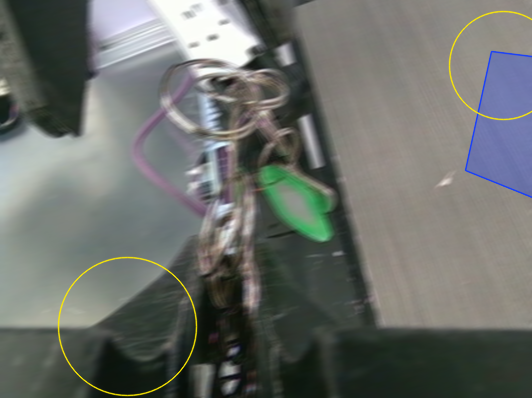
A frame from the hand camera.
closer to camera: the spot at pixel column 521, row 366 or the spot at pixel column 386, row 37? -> Going with the spot at pixel column 521, row 366.
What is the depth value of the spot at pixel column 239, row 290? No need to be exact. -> 0.11 m, roughly.
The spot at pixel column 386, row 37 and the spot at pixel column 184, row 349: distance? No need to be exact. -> ~0.59 m
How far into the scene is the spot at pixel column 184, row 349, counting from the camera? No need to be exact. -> The depth is 0.07 m.
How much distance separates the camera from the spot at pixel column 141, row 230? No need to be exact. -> The depth is 0.56 m.
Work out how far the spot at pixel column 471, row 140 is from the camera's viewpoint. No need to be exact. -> Maybe 0.50 m.
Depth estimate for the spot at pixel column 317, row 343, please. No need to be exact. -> It's roughly 0.04 m from the lens.
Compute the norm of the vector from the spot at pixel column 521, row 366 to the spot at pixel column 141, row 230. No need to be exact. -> approx 0.55 m
